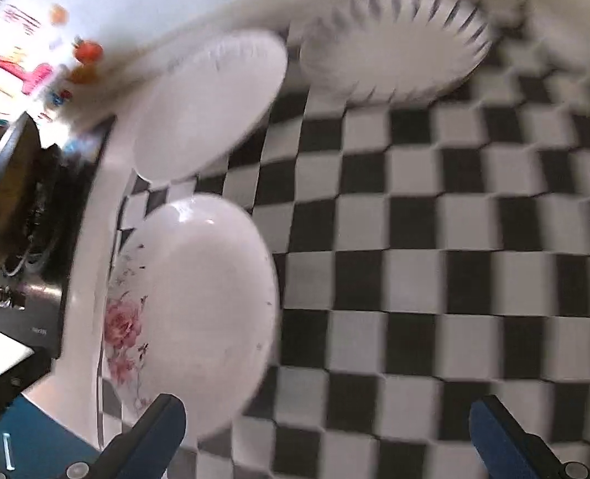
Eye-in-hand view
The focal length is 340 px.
true distance point (270, 221) to point (380, 267): 10.6 centimeters.
depth to point (209, 227): 31.3 centimeters.
point (37, 318) to point (209, 227) dist: 39.1 centimeters.
distance from camera to point (202, 167): 34.0 centimeters.
point (270, 221) z distance from camera: 29.8 centimeters.
depth of point (37, 318): 43.6 centimeters.
